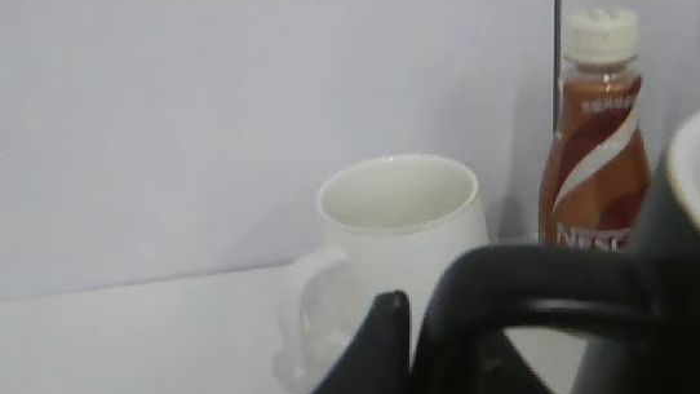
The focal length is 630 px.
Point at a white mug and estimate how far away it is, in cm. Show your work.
Location: (401, 216)
Opposite edges: (284, 382), (443, 158)
Apparent size = √((443 − 284)² + (382 − 158)²) = 275 px
Real size ≈ 14.2 cm
Distance from the camera = focal length × real size / apparent size = 630 × 14.2 / 275 = 32.5 cm
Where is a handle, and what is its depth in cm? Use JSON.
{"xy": [596, 293], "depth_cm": 8.5}
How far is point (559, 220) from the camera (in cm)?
31.7
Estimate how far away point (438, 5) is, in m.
0.37
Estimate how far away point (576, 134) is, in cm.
30.5
